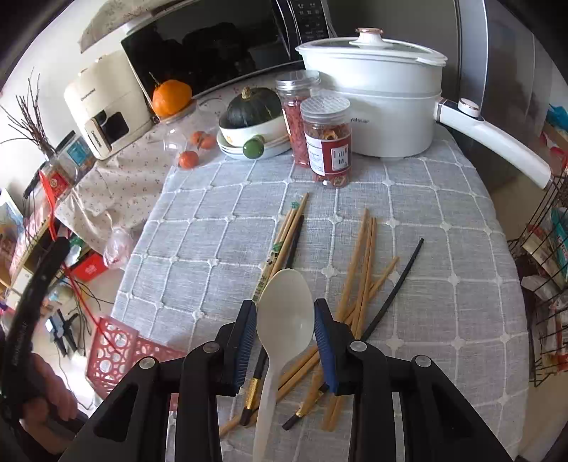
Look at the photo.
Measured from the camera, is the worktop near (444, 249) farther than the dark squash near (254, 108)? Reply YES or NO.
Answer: NO
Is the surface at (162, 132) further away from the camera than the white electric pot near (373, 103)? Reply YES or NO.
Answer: YES
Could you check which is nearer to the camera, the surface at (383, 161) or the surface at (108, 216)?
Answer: The surface at (383, 161)
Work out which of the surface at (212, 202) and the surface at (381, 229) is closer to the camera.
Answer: The surface at (381, 229)
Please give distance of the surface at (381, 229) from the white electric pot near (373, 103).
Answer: 16.1 cm
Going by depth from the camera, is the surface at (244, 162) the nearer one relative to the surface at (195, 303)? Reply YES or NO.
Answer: NO
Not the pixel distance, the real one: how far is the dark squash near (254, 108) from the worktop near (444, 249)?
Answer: 33.8 cm
